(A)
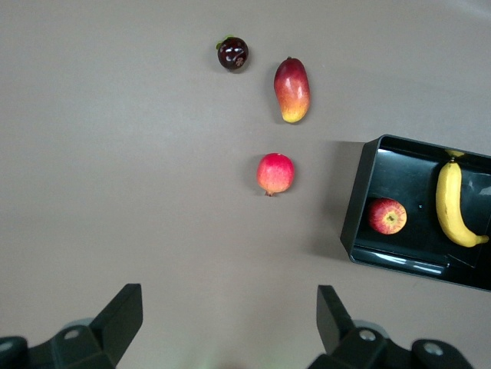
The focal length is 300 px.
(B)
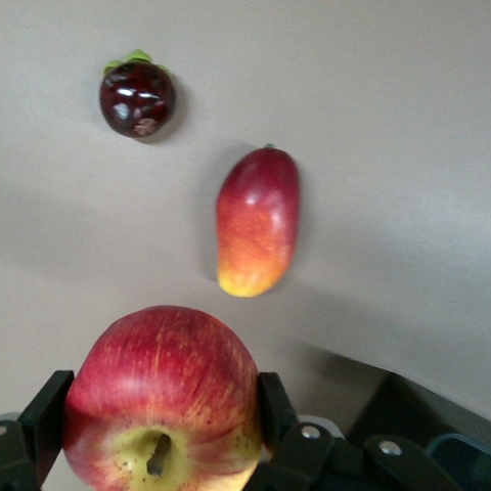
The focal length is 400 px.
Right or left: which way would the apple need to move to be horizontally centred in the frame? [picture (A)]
Left.

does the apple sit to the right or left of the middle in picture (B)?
Left.

